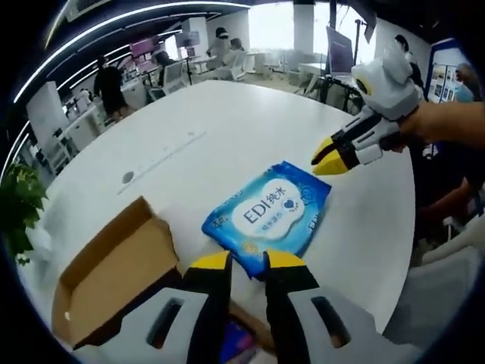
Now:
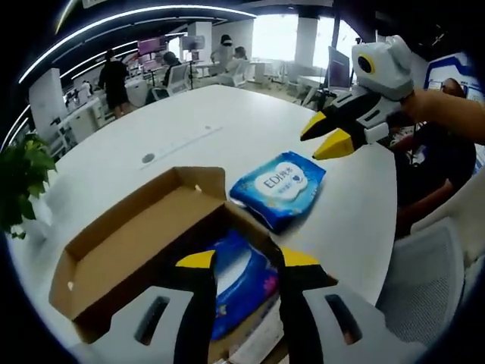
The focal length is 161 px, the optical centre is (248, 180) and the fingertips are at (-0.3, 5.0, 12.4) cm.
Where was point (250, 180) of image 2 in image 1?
[226, 211]
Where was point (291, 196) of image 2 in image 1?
[279, 234]
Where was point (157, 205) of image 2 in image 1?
[129, 241]
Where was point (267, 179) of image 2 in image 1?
[249, 209]
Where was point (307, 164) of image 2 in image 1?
[305, 179]
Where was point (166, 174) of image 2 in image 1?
[133, 206]
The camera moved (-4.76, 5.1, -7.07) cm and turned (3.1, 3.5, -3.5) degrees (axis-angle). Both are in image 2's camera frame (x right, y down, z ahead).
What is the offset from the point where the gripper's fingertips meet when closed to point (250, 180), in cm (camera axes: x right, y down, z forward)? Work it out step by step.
Match in image 1: (226, 211)
Lens distortion: small
Without the rotation = (226, 211) rotated by (-3.1, -3.5, 3.5) degrees = (213, 219)
Parallax in y = 219 - 180 = 39 px
Pixels from centre = 219 - 180 = 39 px
Depth = (focal length × move down - pixels from centre × move ahead) / parallax = (161 × 5.1 - 39 × (-7.07)) / 39 = (821.1 - (-275.73)) / 39 = 1096.83 / 39 = 28.1 cm
Right of the camera = (x - centre x) × depth / focal length = (250 - 248) × 28.1 / 161 = 0.3 cm
Down from the camera = (y - centre y) × depth / focal length = (180 - 180) × 28.1 / 161 = 0.0 cm
From the fingertips = (right, down, depth) - fingertips = (0.3, 0.0, 28.1) - (-0.3, 5.0, 12.4) = (0.6, -5.0, 15.7) cm
Between the fingers? no
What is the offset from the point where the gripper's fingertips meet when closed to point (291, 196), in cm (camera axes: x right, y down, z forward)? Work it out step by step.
Match in image 1: (279, 234)
Lens distortion: small
Without the rotation = (279, 234) rotated by (-3.1, -3.5, 3.5) degrees = (266, 245)
Parallax in y = 245 - 196 = 49 px
Pixels from centre = 245 - 180 = 65 px
Depth = (focal length × move down - pixels from centre × move ahead) / parallax = (161 × 5.1 - 65 × (-7.07)) / 49 = (821.1 - (-459.55)) / 49 = 1280.65 / 49 = 26.1 cm
Right of the camera ≈ 7.2 cm
Down from the camera ≈ 2.7 cm
From the fingertips = (right, down, depth) - fingertips = (7.2, 2.7, 26.1) - (-0.3, 5.0, 12.4) = (7.5, -2.3, 13.7) cm
Between the fingers? no
